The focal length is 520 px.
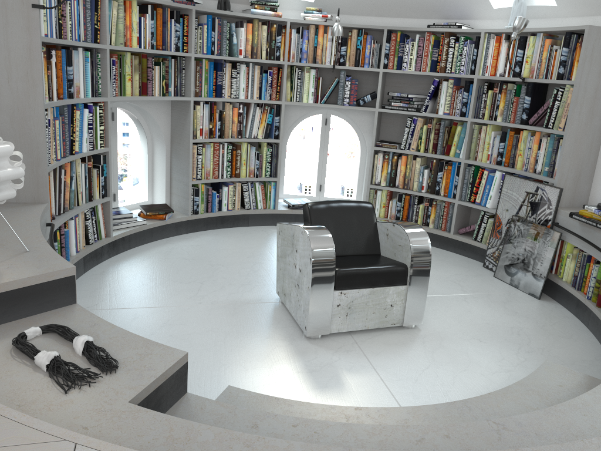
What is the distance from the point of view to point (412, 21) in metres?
5.18

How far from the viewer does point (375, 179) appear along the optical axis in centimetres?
532

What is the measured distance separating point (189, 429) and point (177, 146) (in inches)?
146

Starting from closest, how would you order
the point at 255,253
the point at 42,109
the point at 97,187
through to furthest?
the point at 42,109, the point at 97,187, the point at 255,253

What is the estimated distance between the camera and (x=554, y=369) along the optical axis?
272 cm

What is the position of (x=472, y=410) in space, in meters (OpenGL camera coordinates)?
(0.77, -0.89, -2.32)

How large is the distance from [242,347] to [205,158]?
2.39 m

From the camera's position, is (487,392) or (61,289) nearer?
(61,289)

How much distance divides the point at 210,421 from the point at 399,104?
3928 millimetres

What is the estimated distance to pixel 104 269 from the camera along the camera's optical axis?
400cm

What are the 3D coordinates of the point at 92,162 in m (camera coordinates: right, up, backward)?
(-1.57, 0.35, -3.93)

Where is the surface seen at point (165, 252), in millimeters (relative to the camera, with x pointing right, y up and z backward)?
(-1159, -363, -4458)

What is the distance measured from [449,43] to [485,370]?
304cm

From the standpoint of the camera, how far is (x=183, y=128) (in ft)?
15.8

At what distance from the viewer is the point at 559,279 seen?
4031 mm

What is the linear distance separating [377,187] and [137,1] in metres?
2.79

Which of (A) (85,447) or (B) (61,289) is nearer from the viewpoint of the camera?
(A) (85,447)

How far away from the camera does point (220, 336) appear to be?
10.3ft

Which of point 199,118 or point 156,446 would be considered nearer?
point 156,446

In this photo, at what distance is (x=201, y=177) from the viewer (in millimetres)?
4968

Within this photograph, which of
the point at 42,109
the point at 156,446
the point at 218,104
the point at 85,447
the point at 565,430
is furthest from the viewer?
the point at 218,104

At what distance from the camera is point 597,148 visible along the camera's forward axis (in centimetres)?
408

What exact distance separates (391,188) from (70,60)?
3.13m
